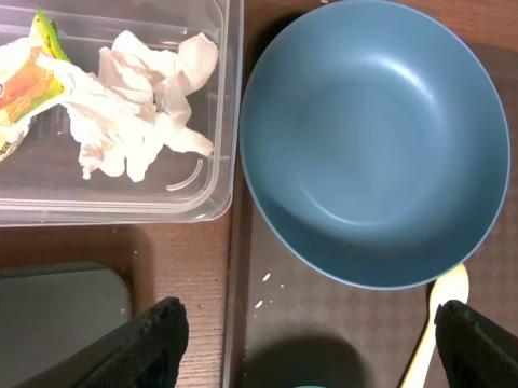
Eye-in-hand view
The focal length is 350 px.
wrist-cam TCP alignment to the brown tray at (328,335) (inches; positive means right and down): (0.5, 5.6)
the brown tray depth value (inches): 10.5
